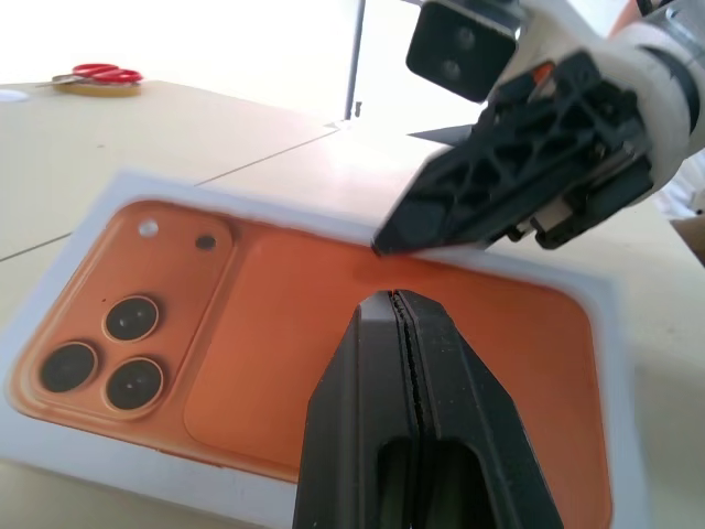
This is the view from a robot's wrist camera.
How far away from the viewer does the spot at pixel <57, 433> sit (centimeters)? It's roughly 10.9 centimeters from the lens.
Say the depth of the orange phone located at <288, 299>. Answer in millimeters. The camera is 127 millimeters from the orange phone located at <288, 299>.
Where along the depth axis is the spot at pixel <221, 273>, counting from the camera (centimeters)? I'd estimate 13.1 centimeters.
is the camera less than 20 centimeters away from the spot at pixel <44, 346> Yes.
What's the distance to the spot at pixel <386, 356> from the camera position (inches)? 2.6 inches, roughly.
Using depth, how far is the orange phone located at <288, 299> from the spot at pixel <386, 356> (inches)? It's about 2.5 inches.
